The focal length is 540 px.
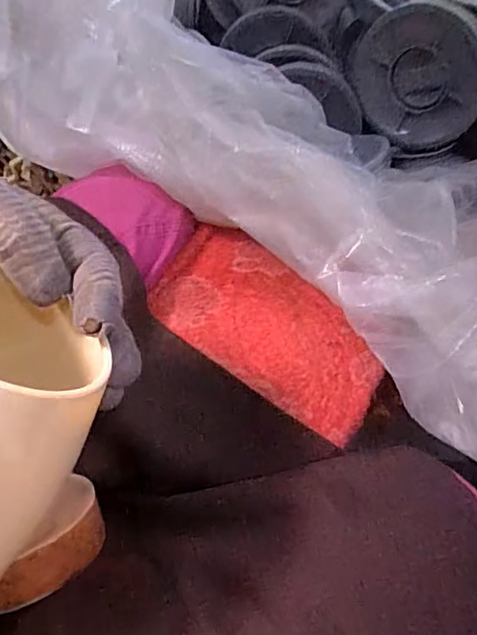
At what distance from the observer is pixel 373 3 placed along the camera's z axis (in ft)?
1.858

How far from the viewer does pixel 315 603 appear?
0.929 feet

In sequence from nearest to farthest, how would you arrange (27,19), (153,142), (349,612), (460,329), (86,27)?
1. (349,612)
2. (460,329)
3. (153,142)
4. (86,27)
5. (27,19)

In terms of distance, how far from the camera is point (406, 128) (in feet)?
1.842

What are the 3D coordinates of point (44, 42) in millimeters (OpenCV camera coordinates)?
(-188, -268, 522)

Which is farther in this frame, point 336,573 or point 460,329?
point 460,329

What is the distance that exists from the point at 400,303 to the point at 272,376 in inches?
4.12

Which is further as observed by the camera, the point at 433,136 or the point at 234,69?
the point at 433,136

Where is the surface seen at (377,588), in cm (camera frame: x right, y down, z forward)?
(7.4, 14.4, 28.5)

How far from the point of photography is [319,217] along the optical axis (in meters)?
0.386

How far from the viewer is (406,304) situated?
365 mm

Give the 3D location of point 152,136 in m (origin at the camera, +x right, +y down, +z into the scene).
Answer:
(-0.063, -0.134, 0.396)

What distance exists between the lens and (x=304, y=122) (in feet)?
1.448

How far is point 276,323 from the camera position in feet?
1.358

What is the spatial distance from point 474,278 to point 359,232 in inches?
3.26

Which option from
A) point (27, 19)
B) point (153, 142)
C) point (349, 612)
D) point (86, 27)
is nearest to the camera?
point (349, 612)

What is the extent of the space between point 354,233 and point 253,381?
129 mm

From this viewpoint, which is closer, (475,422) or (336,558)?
(336,558)

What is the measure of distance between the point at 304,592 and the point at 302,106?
34.8cm

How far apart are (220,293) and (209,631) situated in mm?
235

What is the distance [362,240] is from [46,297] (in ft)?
0.767

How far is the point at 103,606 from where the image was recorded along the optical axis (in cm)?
30.0

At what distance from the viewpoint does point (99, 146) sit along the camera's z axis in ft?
1.291
